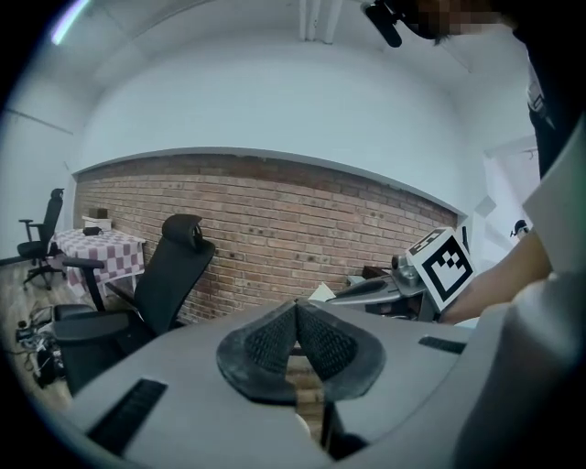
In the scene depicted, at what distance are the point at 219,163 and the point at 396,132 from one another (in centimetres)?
122.0

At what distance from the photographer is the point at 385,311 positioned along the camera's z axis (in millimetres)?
139

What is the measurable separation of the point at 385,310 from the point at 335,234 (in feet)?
2.431

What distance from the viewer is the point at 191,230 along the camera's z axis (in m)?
0.555

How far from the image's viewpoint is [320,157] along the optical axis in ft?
2.271

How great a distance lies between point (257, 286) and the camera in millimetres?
856

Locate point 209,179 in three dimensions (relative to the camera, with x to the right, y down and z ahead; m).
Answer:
(-0.565, -0.355, 0.795)

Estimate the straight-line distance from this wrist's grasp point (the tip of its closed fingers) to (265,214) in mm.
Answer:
763

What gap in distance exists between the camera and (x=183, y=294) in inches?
18.14

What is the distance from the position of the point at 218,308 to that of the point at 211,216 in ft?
2.137

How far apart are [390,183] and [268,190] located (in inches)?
31.60

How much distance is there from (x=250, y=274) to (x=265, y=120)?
94.3 centimetres

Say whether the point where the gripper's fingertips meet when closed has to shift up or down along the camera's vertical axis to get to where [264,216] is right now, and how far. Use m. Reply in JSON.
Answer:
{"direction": "up", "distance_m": 0.152}

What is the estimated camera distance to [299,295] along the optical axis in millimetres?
874

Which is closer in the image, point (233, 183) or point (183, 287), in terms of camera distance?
point (183, 287)

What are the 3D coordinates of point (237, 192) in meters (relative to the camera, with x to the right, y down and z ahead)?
(-0.359, -0.251, 0.812)

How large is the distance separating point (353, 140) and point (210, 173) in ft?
3.042

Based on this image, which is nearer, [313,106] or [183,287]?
[183,287]

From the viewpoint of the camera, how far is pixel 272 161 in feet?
2.655

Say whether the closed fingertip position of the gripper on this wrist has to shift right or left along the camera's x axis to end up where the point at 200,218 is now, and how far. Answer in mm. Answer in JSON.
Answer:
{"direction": "left", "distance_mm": 486}

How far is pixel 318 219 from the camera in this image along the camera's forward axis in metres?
0.849

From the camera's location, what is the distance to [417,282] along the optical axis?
12.7cm

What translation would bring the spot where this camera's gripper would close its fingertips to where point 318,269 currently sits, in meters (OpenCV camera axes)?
(0.142, 0.186, 0.759)

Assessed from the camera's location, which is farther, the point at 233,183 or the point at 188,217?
the point at 233,183

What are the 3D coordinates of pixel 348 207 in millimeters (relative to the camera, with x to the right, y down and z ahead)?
(346, -164, 854)

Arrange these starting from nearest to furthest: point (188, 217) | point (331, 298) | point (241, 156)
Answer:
point (331, 298)
point (188, 217)
point (241, 156)

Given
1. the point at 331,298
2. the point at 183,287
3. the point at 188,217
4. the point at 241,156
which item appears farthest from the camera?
the point at 241,156
